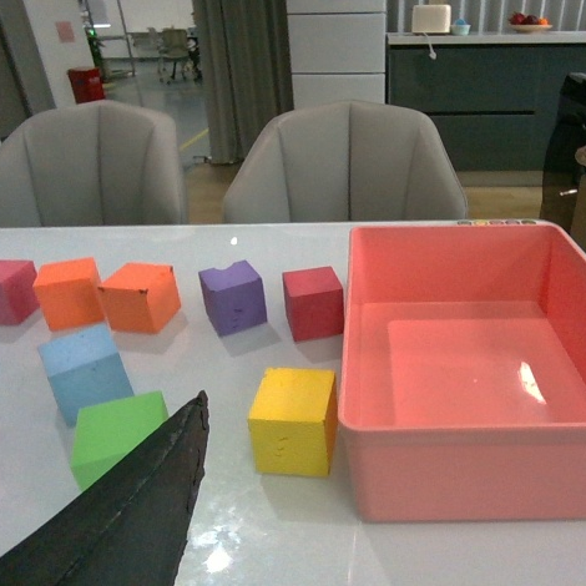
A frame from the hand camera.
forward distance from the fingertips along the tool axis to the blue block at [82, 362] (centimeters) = 27.1
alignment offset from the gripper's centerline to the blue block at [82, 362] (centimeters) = left 24.9, down 20.3
